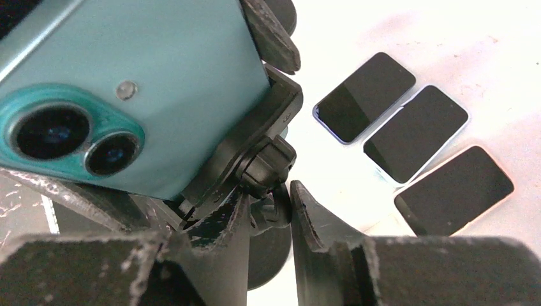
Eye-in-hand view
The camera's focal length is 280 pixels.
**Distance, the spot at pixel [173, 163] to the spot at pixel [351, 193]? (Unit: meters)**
0.280m.

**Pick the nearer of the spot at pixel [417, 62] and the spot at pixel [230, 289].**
The spot at pixel [230, 289].

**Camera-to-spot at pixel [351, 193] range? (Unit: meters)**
0.342m.

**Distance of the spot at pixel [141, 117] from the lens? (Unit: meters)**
0.077m.

